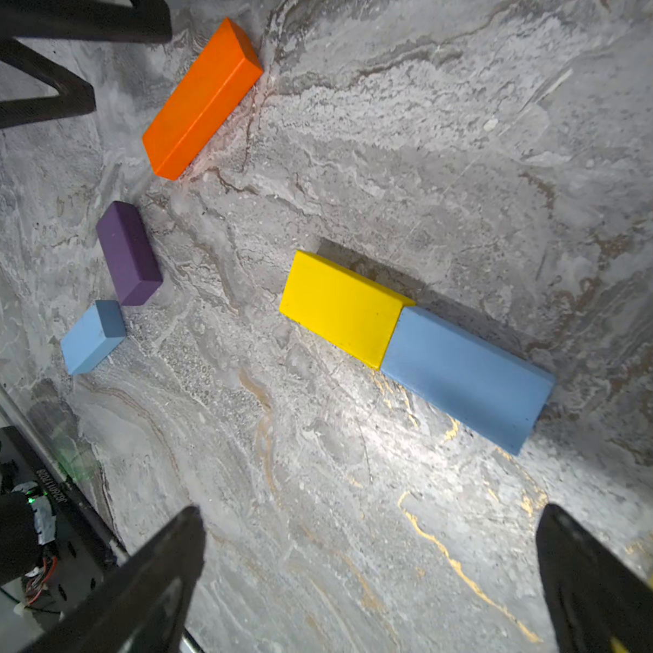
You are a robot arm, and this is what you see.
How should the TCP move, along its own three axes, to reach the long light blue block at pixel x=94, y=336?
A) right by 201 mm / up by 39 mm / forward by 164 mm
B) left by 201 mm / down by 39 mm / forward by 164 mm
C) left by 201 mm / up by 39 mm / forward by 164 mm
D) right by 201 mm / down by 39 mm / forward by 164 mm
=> B)
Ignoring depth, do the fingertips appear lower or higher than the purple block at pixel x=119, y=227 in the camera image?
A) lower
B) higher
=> A)
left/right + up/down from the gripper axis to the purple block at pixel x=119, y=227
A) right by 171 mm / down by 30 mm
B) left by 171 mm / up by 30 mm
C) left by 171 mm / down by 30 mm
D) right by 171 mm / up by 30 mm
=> B)
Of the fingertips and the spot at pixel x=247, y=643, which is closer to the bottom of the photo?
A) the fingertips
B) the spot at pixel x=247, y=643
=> B)
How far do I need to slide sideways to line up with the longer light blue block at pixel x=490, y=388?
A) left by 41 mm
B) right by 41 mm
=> B)
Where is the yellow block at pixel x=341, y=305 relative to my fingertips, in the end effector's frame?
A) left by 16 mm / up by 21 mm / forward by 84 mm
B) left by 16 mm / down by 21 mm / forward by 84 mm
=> A)
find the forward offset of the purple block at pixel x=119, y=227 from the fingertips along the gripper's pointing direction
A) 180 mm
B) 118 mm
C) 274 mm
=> A)
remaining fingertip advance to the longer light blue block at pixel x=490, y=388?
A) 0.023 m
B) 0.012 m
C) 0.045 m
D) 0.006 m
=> C)
